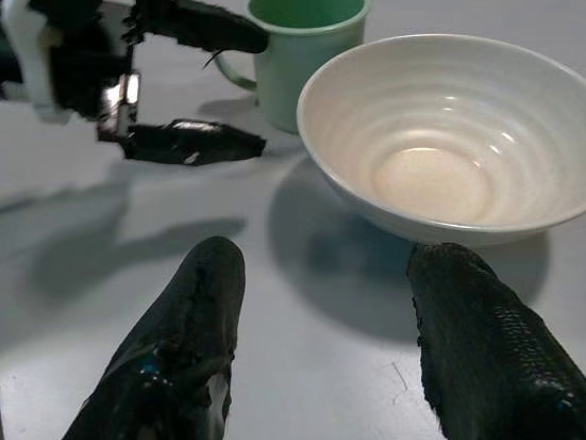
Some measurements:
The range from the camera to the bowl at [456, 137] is 28.5 cm.
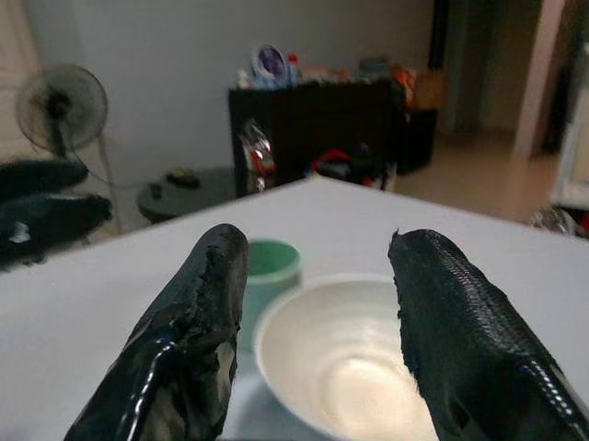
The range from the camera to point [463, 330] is 6.2 cm.
